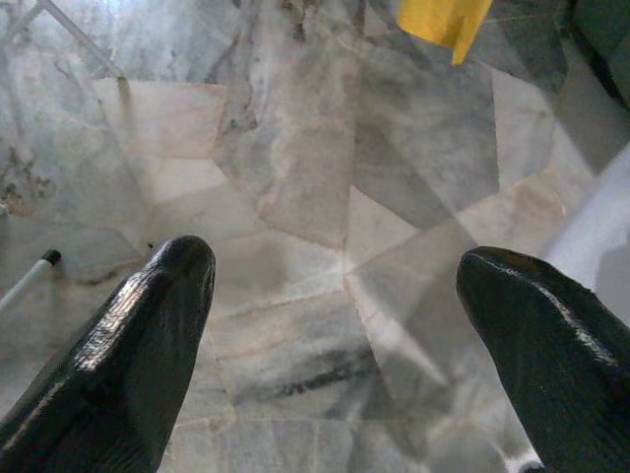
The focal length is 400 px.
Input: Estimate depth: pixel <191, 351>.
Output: 8.7 cm
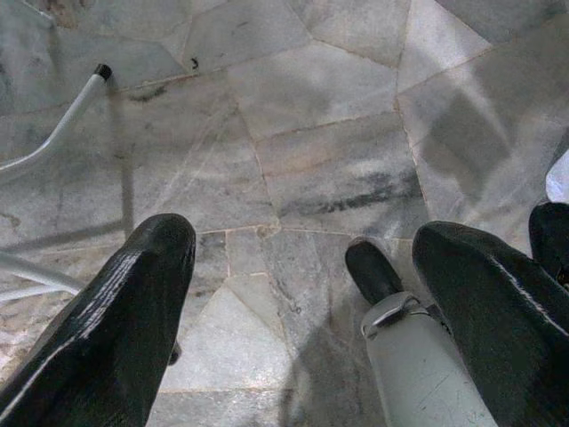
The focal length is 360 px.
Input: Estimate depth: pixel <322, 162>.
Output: 67.1 cm
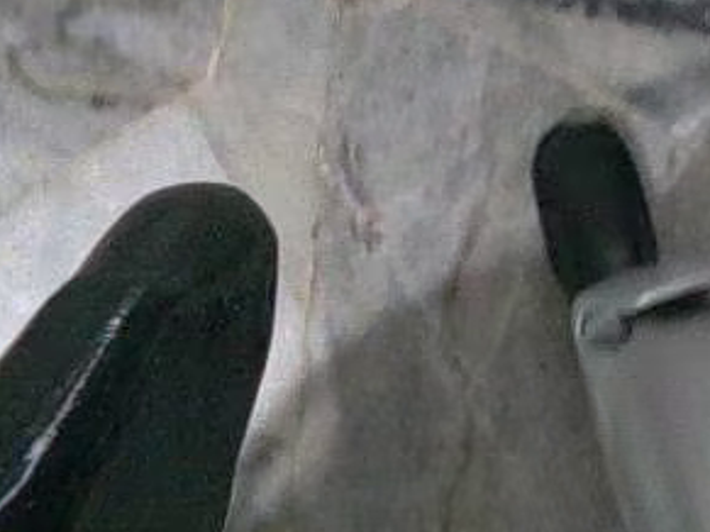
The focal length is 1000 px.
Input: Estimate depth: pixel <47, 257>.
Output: 70.2 cm
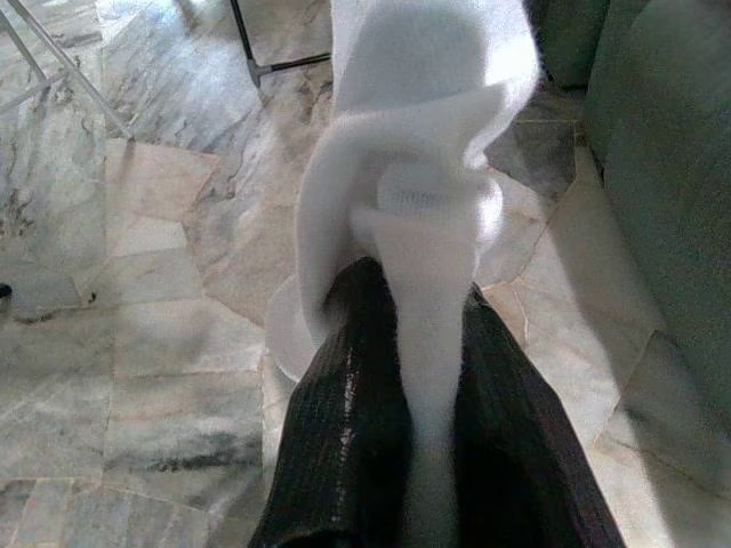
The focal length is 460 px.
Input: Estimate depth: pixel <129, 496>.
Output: 73.2 cm
